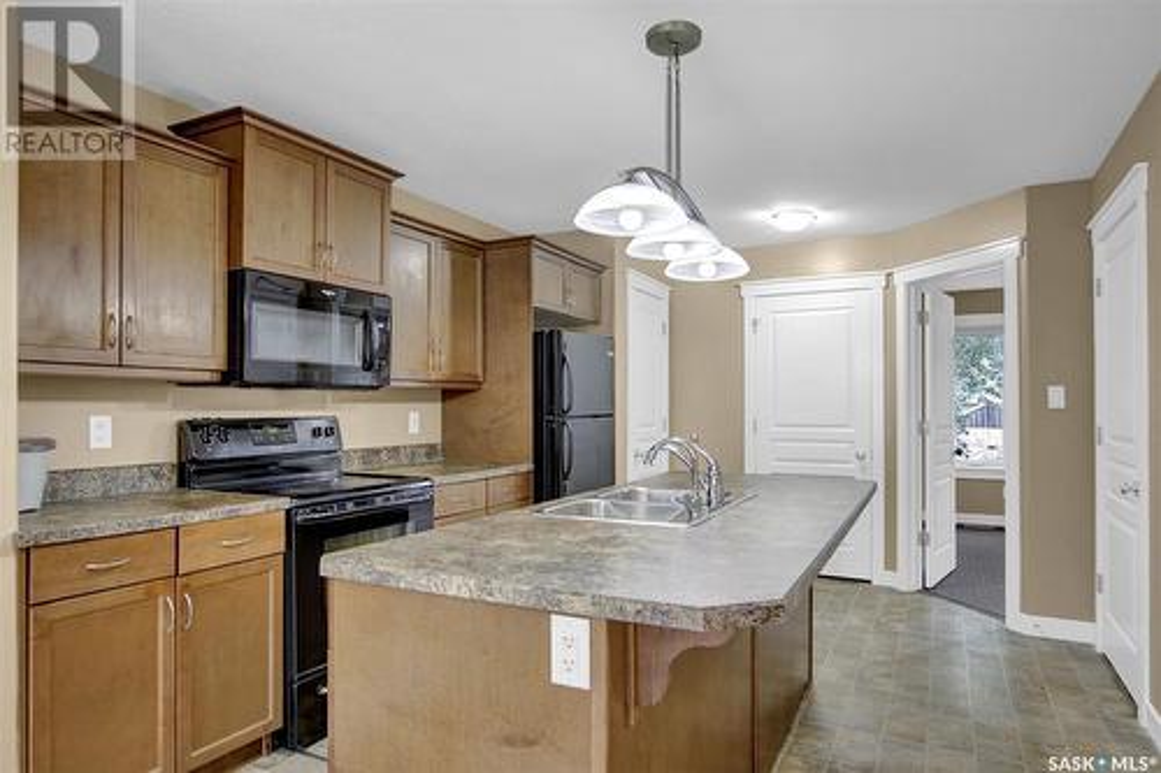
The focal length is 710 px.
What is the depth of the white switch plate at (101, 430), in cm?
249.5
